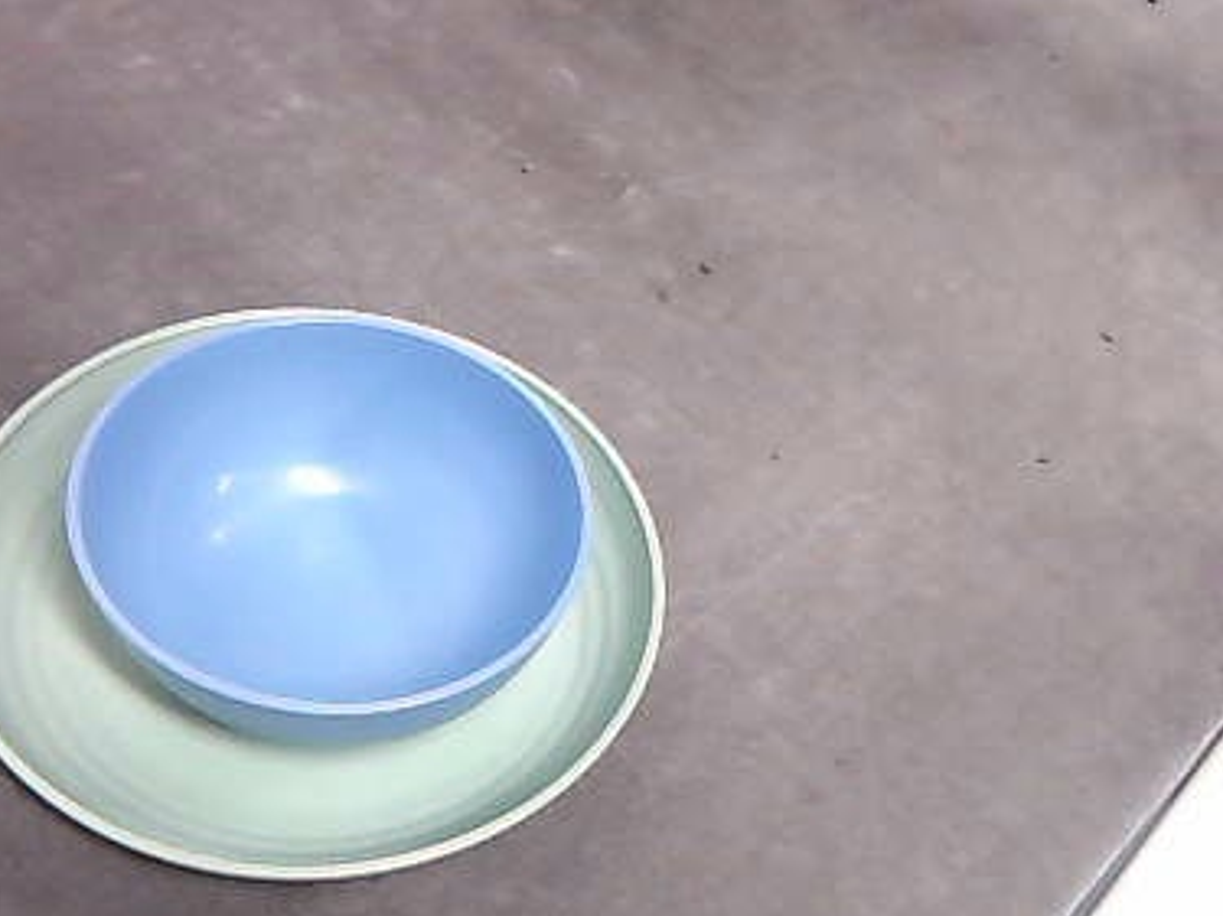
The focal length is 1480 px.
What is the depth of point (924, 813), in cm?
45.4
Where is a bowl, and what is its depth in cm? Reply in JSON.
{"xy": [321, 519], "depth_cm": 45.6}
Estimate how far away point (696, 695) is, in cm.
46.1
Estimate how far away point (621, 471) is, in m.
0.487
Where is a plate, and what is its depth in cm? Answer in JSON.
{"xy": [89, 718], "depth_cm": 40.6}
